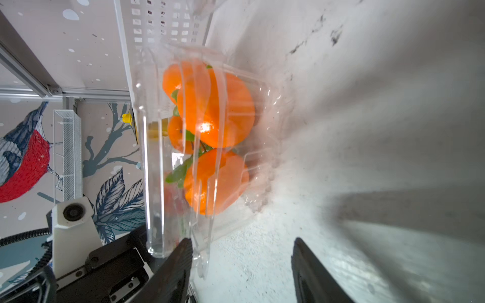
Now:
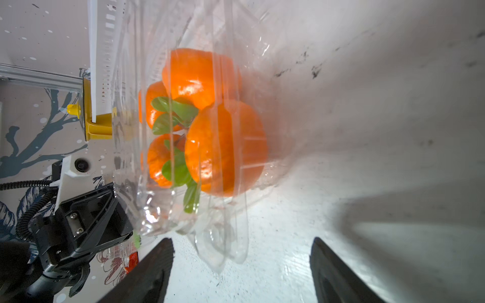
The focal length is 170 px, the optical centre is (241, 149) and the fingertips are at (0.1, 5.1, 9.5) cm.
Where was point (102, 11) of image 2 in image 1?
[129, 31]
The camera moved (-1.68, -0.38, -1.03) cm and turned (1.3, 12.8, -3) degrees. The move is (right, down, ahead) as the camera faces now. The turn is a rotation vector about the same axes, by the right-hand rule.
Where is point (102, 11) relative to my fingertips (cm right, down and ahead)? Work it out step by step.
In image 1: (129, 31)
Lens distortion: small
With the camera's turn undone = (129, 31) rotated by (-1.3, -12.8, 3) degrees = (75, 6)
Shift in x = 75 − 102 = -27 px
Pixels from centre = 75 − 241 = -166 px
Depth = (focal length × move right − pixels from centre × move ahead) ÷ shift = (170 × (-1.68) − (-166) × (-1.03)) ÷ (-27) = (-285.6 − 170.98) ÷ (-27) = -456.58 ÷ (-27) = 16.9 cm
Right of the camera ≈ -13.8 cm
Down from the camera ≈ -12.9 cm
Offset = (right, down, depth) − fingertips = (-13.8, -12.9, 16.9) − (0.1, 5.1, 9.5) = (-13.9, -18.0, 7.4) cm
Between the fingers? no
